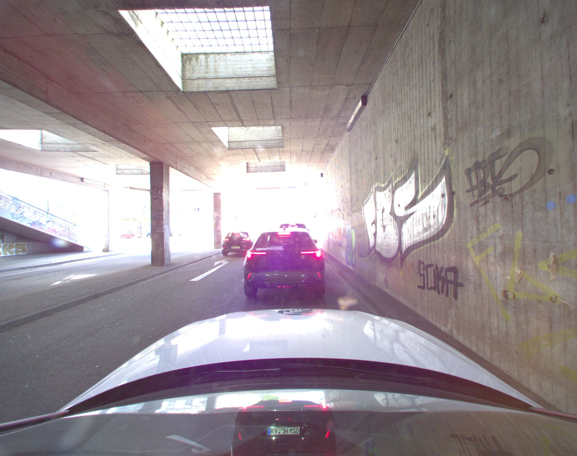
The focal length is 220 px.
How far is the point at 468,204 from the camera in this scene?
248 centimetres

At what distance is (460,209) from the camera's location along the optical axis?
262cm

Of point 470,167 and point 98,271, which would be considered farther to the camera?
point 98,271

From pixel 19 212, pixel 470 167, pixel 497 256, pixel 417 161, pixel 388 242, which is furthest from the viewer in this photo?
pixel 19 212

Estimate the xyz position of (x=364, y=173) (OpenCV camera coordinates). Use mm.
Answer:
(1995, -1455, 5974)

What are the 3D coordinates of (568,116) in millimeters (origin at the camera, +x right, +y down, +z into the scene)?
(2042, -802, 1597)

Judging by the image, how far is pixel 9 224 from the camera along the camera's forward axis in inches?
479

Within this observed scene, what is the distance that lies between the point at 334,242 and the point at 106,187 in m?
16.6

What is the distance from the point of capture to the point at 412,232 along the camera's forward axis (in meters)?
3.67

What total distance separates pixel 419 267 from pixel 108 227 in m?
19.6

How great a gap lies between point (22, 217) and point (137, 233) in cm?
3732

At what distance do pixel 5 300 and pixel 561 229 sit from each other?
855 cm

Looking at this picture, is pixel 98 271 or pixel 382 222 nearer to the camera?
pixel 382 222

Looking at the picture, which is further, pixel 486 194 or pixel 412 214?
pixel 412 214

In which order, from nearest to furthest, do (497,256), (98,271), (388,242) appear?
(497,256), (388,242), (98,271)

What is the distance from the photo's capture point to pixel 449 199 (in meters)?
2.79

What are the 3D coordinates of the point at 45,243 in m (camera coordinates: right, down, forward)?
(-16.88, 1.11, 14.76)

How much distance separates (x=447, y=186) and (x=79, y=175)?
18.3 m

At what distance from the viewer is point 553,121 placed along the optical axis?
1.67 m

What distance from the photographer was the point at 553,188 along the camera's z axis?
1696mm

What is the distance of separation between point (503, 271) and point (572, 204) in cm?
78

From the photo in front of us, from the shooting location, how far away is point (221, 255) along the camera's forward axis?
12213 mm

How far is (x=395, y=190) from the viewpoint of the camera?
4190 mm
